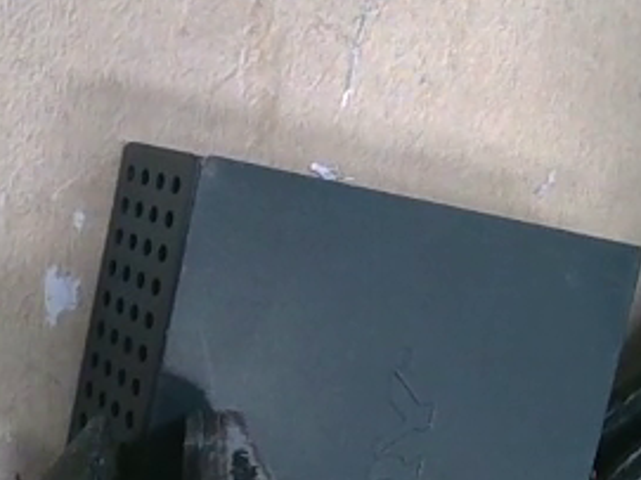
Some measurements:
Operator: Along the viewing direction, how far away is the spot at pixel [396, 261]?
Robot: ~16.3 cm
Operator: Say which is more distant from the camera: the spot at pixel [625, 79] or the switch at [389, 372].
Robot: the spot at pixel [625, 79]
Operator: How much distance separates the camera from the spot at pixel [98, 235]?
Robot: ~16.0 cm
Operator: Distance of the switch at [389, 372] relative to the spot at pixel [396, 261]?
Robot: ~1.8 cm
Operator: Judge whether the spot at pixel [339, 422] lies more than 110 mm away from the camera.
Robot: yep
